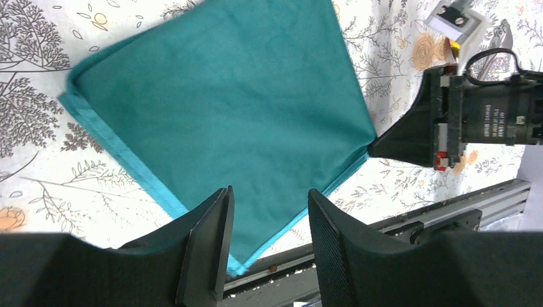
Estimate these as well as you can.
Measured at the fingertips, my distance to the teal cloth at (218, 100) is 12.7 centimeters.
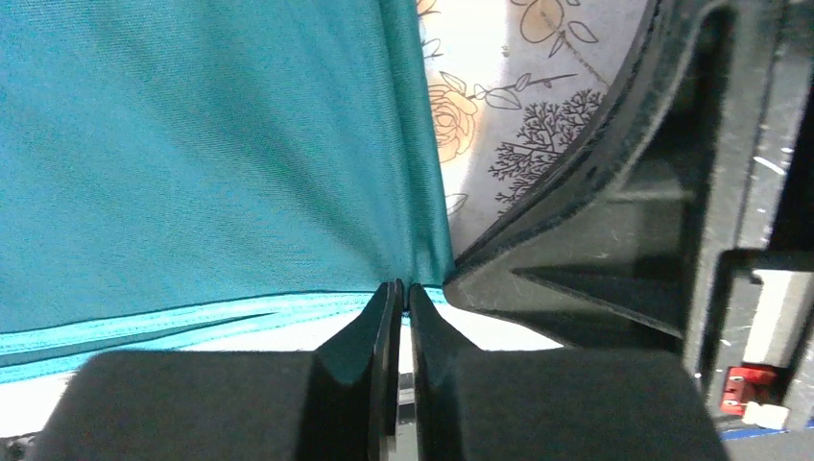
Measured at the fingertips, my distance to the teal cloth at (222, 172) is 7.4 centimeters.
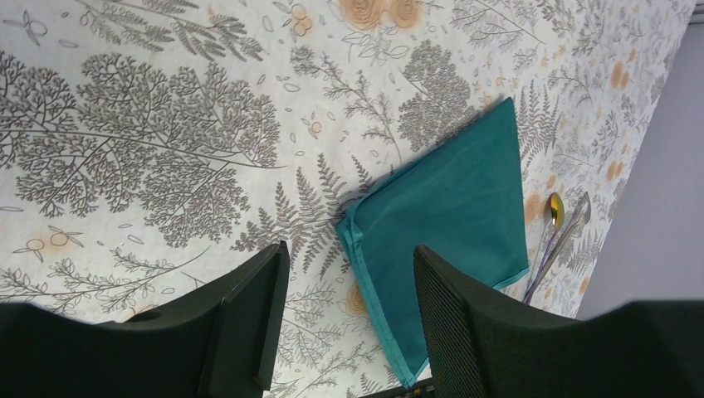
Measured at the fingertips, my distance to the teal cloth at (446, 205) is 23.0 centimeters.
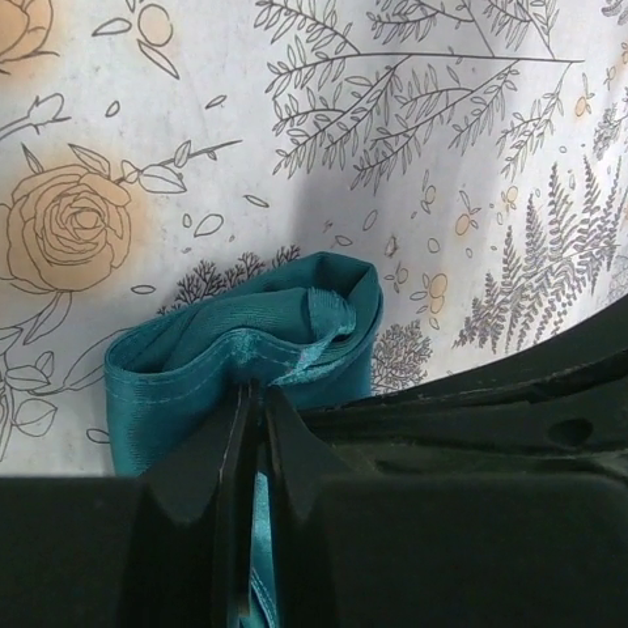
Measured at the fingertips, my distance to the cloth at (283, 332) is 2.1 centimeters.
